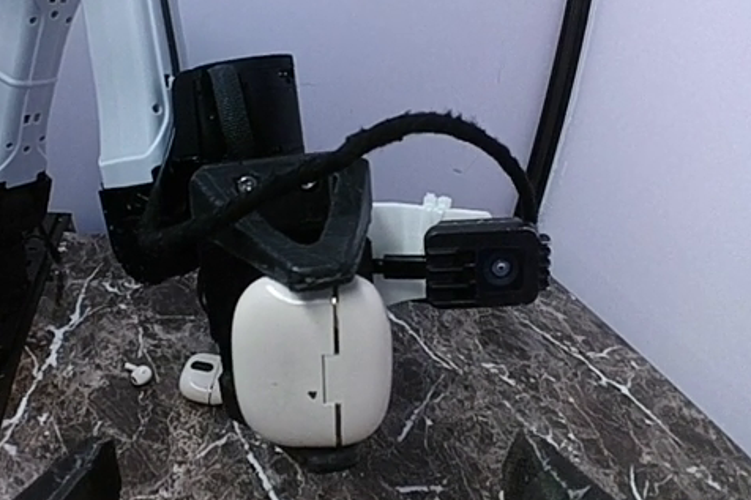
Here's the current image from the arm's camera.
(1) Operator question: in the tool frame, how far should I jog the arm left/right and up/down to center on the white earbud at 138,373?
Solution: left by 5.8 inches and down by 9.1 inches
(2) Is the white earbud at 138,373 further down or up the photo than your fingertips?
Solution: up
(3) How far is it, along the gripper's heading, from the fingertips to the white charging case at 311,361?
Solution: around 1.8 inches
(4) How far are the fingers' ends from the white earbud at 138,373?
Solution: around 14.8 inches
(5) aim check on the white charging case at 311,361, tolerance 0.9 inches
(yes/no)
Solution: yes
